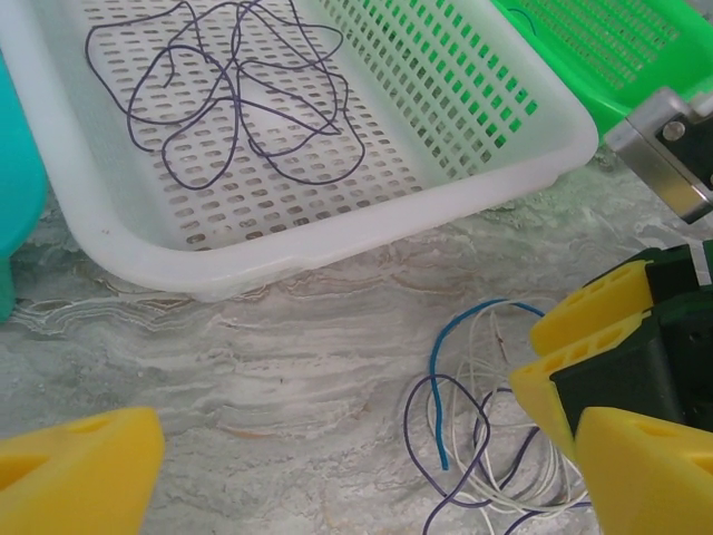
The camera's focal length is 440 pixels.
> When the white basket at pixel <439, 156> is moved to the teal basket at pixel <23, 183>, does it go right or left in the photo?
Left
> Would carrying the white basket at pixel <439, 156> to the teal basket at pixel <23, 183> move it farther from the camera or closer to the camera?
Closer
> Which vertical direction in the frame moves the gripper away from the teal basket at pixel <23, 183>?
Down
